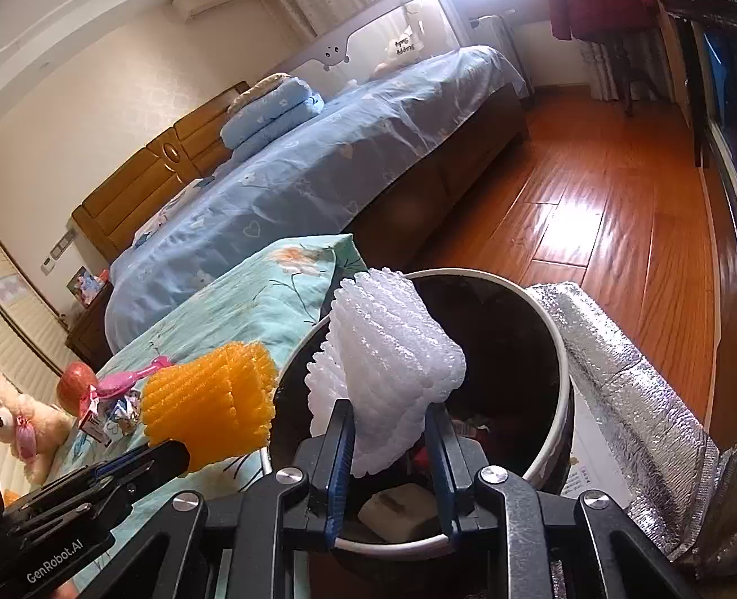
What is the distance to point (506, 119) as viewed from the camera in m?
1.30

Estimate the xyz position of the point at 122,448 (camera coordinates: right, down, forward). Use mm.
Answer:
(-270, 154, 280)

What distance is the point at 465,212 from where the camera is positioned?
1194 millimetres

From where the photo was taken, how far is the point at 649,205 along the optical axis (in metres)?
0.78

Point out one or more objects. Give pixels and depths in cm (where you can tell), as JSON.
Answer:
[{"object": "bin", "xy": [563, 385], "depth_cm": 14.6}, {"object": "white net", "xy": [384, 367]}]

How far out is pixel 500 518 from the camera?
0.06 meters

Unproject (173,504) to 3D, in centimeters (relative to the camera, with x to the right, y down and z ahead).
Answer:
(-4.6, 4.6, 6.1)

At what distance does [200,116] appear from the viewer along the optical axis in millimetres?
2286

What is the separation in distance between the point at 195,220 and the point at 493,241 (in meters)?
0.82

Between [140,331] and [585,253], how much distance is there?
104.8 centimetres

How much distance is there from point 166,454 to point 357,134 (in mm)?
843

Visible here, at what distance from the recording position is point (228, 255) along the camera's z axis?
65.2 cm

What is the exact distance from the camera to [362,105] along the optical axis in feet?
2.89

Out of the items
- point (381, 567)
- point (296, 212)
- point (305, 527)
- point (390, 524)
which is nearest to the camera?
point (305, 527)

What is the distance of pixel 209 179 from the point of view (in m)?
1.99

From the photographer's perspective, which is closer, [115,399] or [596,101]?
[115,399]

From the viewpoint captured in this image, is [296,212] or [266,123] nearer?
[296,212]

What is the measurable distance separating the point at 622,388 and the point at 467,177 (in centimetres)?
101.5
